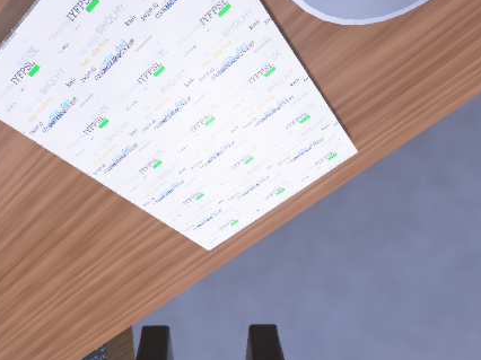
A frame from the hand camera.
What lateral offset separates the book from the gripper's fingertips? 0.025 meters to the left
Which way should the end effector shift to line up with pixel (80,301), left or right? left
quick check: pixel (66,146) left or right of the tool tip left
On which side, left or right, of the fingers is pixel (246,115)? right
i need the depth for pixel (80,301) about 0.420 meters
